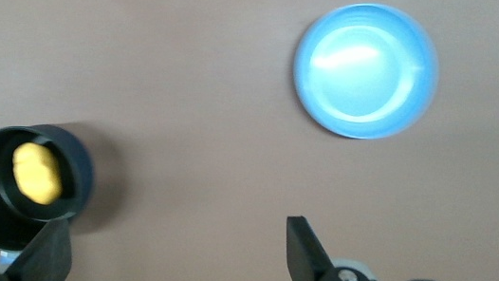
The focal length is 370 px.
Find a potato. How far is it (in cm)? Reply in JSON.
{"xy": [36, 175], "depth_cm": 52.7}
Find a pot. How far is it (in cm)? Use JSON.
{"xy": [84, 178], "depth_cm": 50.7}
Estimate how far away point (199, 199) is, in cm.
56.1
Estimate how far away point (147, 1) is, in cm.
56.6
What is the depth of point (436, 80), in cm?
55.0
